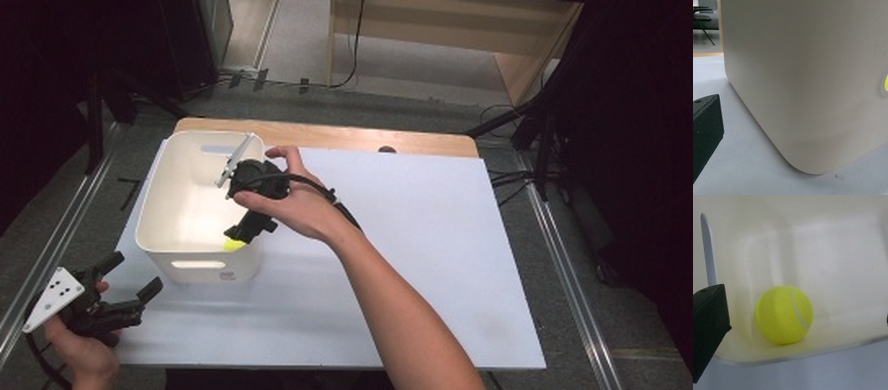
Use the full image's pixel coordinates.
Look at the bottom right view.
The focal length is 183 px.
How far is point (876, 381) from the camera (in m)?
0.232
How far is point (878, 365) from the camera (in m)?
0.237
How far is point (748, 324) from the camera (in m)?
0.237
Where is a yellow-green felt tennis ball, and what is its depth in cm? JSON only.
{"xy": [785, 315], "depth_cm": 21.5}
